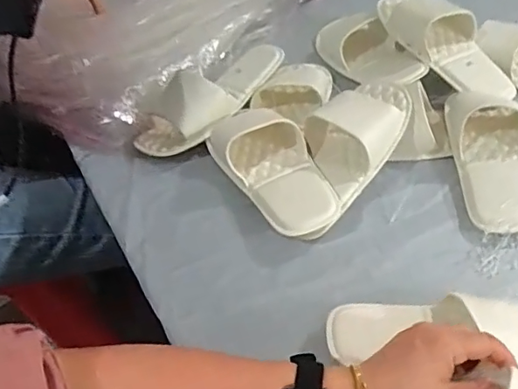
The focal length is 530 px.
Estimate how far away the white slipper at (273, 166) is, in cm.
60.9
